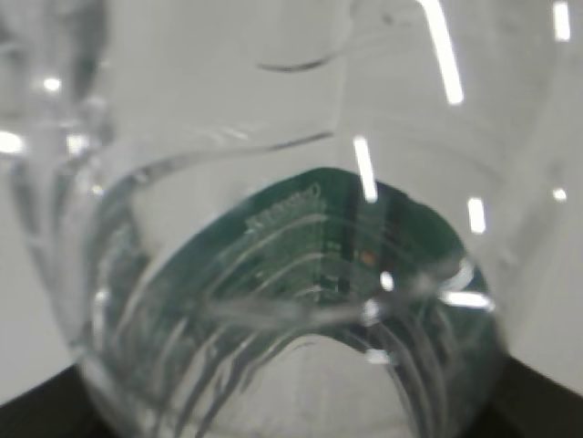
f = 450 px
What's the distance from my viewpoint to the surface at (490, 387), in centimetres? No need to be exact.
Around 7 cm

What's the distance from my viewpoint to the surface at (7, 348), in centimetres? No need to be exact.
Around 34 cm

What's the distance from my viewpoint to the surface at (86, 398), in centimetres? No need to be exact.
Around 7 cm

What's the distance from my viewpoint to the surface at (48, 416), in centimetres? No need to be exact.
Around 6 cm

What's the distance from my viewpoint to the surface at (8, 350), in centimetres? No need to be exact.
Around 34 cm

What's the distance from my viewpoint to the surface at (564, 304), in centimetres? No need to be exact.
Around 29 cm

